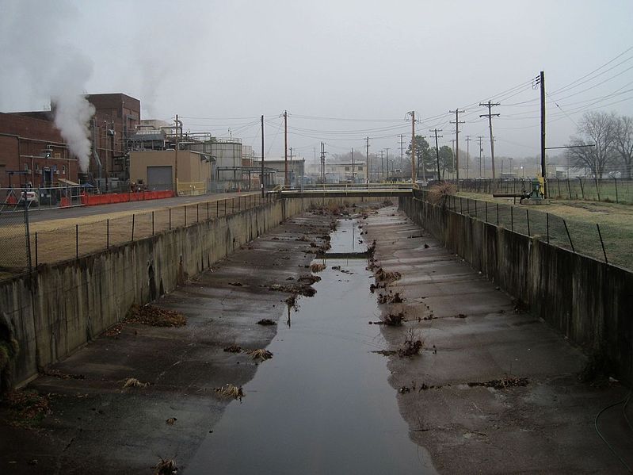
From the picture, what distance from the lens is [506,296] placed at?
2472 centimetres

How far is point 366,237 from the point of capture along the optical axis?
2367 inches

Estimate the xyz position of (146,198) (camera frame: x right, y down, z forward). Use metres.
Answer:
(-17.50, -3.99, 64.62)

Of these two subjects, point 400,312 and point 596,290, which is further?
point 400,312

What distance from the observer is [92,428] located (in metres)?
12.5

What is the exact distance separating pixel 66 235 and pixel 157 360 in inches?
364

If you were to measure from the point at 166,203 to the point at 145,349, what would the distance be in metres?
39.6

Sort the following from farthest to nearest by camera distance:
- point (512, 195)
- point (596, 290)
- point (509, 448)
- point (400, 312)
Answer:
point (512, 195), point (400, 312), point (596, 290), point (509, 448)

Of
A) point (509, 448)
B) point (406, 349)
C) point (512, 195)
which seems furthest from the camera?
point (512, 195)

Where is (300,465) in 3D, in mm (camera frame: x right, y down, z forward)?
(-293, 4218, 11625)

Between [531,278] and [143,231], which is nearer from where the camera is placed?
[531,278]

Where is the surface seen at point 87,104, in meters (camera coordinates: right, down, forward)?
(-25.08, -14.58, 68.88)

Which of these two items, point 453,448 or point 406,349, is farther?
point 406,349

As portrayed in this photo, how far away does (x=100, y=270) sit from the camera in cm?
1898

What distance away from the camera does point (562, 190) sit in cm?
5706

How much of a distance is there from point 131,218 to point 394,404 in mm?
23404

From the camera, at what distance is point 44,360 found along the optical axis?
49.4 feet

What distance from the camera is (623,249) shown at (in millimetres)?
18094

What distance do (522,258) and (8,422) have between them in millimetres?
17466

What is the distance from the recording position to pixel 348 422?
45.3 ft

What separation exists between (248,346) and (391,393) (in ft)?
19.0

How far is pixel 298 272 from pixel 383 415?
878 inches

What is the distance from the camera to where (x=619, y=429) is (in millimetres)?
11852
